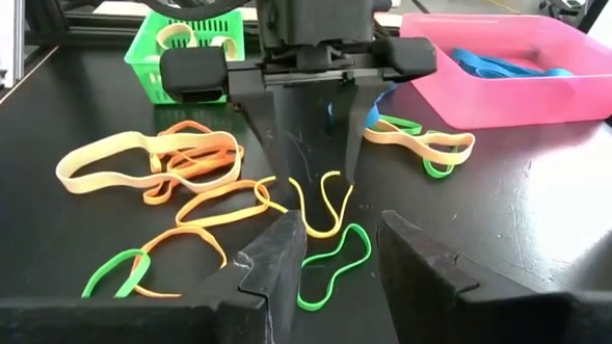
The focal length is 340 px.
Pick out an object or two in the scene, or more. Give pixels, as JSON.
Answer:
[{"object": "yellow band", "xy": [320, 209]}]

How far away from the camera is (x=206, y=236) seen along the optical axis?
0.245 meters

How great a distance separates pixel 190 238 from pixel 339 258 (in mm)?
108

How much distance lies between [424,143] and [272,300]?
0.314 metres

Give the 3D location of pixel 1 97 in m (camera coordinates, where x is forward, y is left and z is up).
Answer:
(0.361, 0.321, 0.079)

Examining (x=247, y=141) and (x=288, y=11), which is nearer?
(x=288, y=11)

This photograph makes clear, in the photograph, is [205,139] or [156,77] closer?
[205,139]

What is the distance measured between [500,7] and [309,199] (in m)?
3.922

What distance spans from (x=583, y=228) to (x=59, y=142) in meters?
0.472

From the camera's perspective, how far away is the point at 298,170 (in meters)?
0.309

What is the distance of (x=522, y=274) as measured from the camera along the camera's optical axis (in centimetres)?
24.5

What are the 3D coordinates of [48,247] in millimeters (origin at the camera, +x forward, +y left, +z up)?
(234, 177, -52)

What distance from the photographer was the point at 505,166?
0.335m

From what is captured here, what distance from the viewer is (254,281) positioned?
63mm

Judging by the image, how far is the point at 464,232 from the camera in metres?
0.271

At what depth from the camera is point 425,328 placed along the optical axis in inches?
2.77

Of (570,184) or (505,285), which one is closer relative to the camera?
(505,285)

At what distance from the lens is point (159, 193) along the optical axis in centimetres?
27.8
